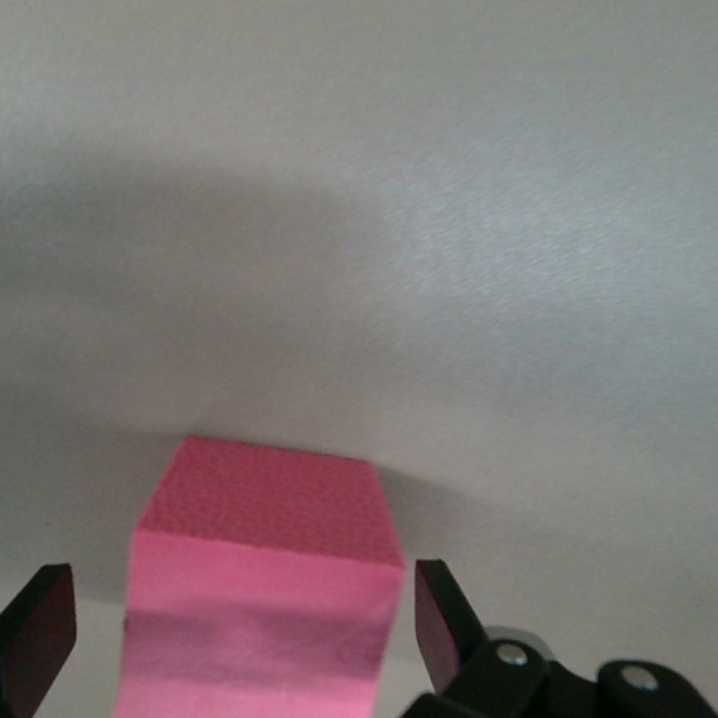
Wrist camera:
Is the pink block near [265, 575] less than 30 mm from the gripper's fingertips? no
